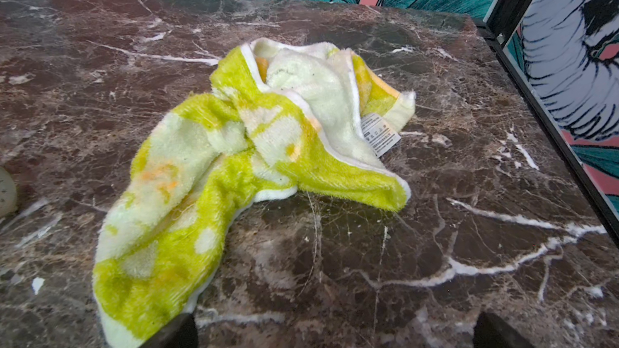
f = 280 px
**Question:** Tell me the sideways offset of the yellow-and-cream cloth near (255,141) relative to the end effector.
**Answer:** 4.8 cm left

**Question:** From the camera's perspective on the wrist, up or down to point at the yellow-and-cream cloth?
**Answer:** up

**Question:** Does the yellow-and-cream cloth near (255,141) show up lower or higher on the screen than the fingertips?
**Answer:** higher

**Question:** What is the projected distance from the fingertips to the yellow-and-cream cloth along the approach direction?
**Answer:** 9.5 cm

